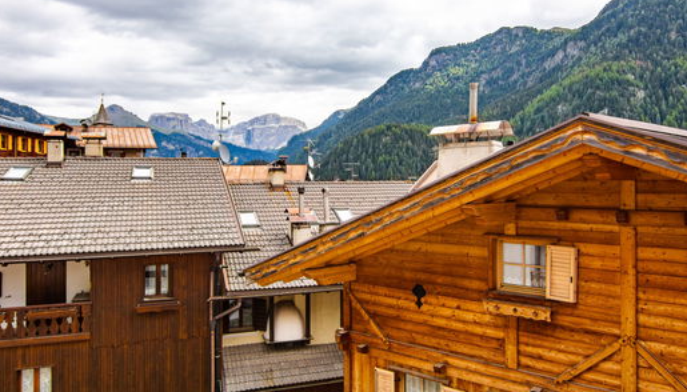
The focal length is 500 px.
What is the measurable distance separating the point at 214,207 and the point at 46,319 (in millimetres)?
5524

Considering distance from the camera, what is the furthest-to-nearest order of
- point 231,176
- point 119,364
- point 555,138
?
point 231,176 > point 119,364 > point 555,138

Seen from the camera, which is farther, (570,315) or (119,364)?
(119,364)

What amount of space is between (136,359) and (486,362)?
10.2 metres

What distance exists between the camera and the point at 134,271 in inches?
537

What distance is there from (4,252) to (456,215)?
11.4 m

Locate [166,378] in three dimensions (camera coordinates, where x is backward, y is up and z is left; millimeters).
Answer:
(-14023, -5120, 5006)

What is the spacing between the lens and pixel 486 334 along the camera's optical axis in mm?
7489

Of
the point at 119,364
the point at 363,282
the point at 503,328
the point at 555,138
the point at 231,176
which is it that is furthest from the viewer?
the point at 231,176

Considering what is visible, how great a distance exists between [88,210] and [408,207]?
1156 centimetres

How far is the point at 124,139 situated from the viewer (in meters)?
45.4

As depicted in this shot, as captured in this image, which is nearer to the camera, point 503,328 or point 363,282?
point 503,328

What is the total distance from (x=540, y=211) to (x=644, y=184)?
4.23 ft

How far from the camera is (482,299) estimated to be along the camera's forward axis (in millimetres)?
7408

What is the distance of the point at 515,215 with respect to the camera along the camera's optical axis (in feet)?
23.2

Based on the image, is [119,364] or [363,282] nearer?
[363,282]

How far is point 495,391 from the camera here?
7.43 meters

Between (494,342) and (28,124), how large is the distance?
41.4 meters

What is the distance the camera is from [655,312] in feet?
19.9

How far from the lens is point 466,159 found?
1376cm

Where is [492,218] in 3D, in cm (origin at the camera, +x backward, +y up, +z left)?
(-689, -30, -204)

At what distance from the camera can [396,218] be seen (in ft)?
23.6

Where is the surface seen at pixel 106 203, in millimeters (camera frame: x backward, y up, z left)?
(-15270, -225, 7416)
